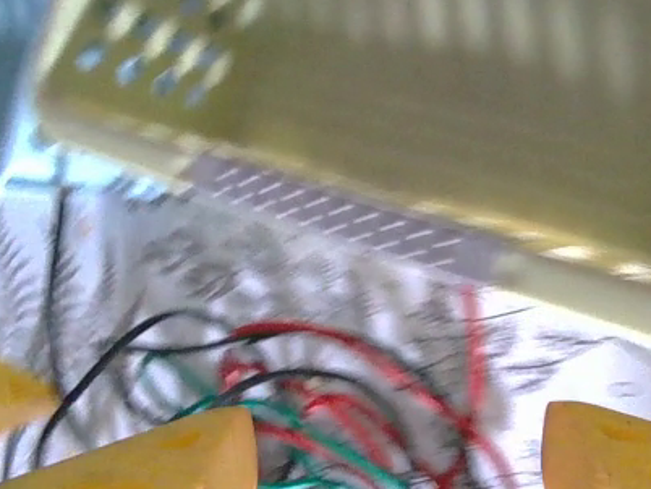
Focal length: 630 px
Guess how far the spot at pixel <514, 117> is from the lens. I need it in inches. I'd estimate 8 inches.
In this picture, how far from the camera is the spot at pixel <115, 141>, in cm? Estimated at 17 centimetres.
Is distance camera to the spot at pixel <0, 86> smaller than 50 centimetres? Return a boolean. true
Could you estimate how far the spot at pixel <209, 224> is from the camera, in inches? 10 inches.
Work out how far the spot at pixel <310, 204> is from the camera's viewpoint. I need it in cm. 14 centimetres, roughly.
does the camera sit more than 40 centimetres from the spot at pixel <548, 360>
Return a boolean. false
